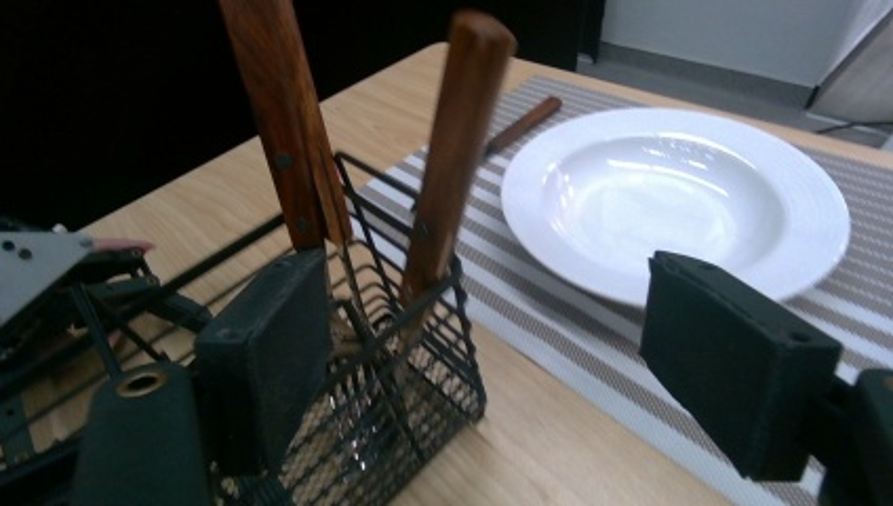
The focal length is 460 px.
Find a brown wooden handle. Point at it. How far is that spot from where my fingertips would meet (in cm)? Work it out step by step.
Where the fingertips would meet: pixel (481, 279), depth ~ 11.2 cm
Brown wooden handle: pixel (262, 22), depth ~ 15.3 cm
Forward = object depth - fingertip depth = 15.3 - 11.2 = 4.1 cm
Right of the fingertips ~ -7.0 cm
Down from the fingertips ~ -8.4 cm
Distance = sqrt(forward**2 + right**2 + down**2) = sqrt(4.1**2 + (-7.0)**2 + (-8.4)**2) = 11.7 cm
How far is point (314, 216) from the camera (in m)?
0.18
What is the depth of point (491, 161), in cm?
41.2
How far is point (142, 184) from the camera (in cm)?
102.6
